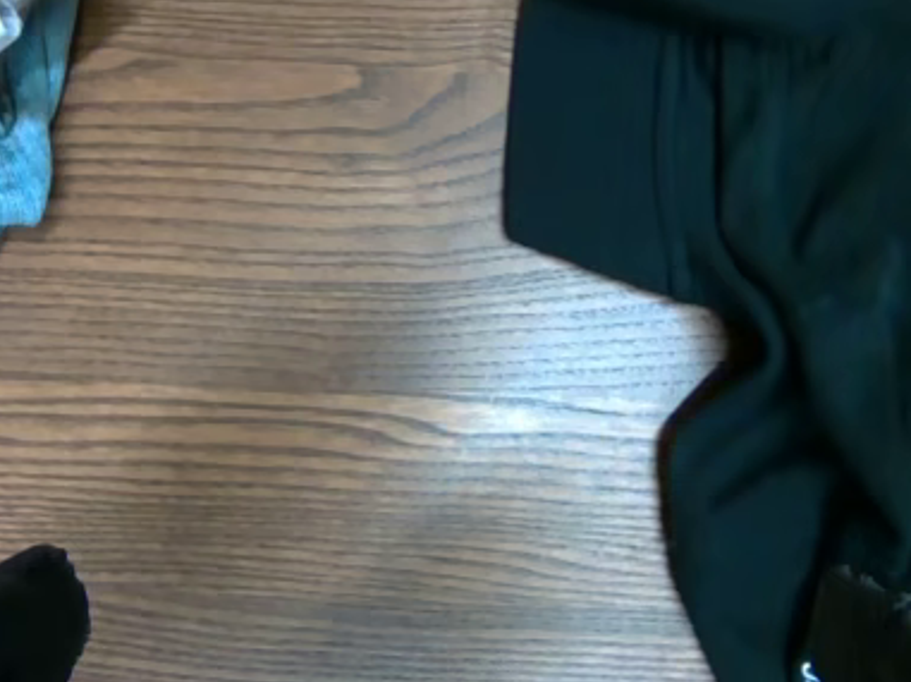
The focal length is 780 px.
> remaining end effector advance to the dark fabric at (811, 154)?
214 mm.
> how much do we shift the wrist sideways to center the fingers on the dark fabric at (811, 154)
Right by 135 mm.
